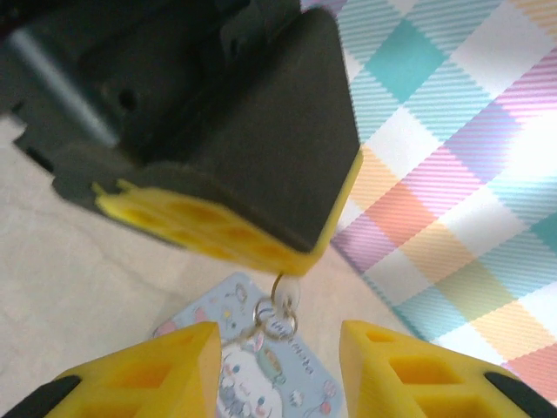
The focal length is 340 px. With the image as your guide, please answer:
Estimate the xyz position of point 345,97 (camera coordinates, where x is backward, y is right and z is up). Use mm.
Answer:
(-81, 17, 27)

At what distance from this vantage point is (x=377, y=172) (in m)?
0.592

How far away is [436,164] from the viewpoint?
541 mm

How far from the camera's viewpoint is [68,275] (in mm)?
347

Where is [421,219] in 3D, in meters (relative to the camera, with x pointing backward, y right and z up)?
(-0.579, 0.250, -0.015)

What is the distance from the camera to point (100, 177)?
6.1 centimetres

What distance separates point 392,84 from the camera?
0.537 meters

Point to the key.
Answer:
(285, 293)

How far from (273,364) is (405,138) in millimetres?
407

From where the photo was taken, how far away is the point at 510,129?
1.573ft

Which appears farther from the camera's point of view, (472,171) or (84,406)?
(472,171)

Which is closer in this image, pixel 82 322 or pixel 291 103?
pixel 291 103

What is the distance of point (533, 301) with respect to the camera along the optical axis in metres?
0.534

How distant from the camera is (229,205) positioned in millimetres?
56

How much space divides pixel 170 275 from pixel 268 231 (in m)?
0.378

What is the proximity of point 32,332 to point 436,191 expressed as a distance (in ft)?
1.835

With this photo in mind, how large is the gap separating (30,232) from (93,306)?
102mm

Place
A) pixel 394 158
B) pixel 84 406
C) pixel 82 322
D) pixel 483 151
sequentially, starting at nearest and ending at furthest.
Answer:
pixel 84 406, pixel 82 322, pixel 483 151, pixel 394 158
